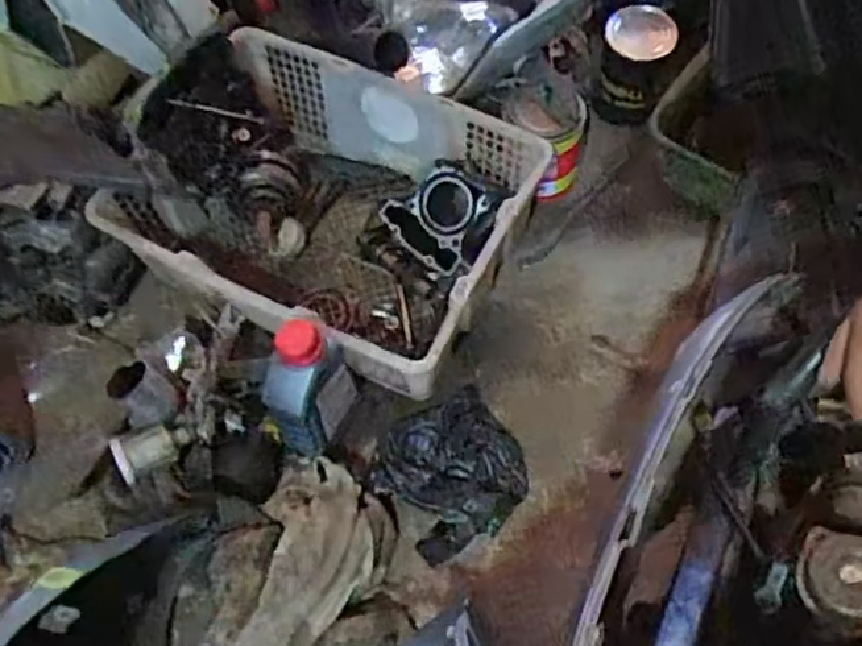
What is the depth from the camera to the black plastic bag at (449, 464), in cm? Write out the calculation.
Edge pixels: (408, 415), (493, 535)
Actual span across the line of sight ≈ 17.6 cm
Apparent span = √((493 − 408)² + (535 − 415)²) = 147 px
Focal length ≈ 820 px
Distance = focal length × actual span ÷ apparent span = 820 × 17.6 ÷ 147 = 98.2 cm
